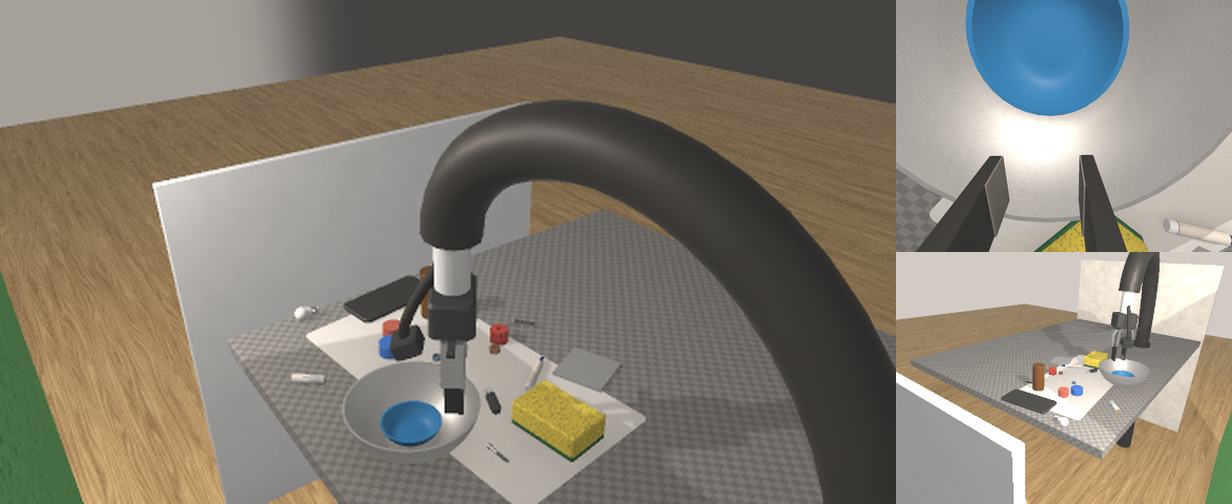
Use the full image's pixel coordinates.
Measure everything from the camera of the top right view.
<question>Of the two, the bowl at (1120, 128) and the marker at (1197, 232), which one is farther back?</question>
<answer>marker</answer>
<question>Which is the more faraway one, the spot at pixel (1179, 190) or the spot at pixel (1003, 107)?</question>
<answer>spot at pixel (1179, 190)</answer>
<question>What's the depth to the spot at pixel (1217, 112) in m? Number only.</question>
<answer>0.090</answer>
<question>How far back from the lens is the spot at pixel (1057, 206) in m? Number only.</question>
<answer>0.106</answer>
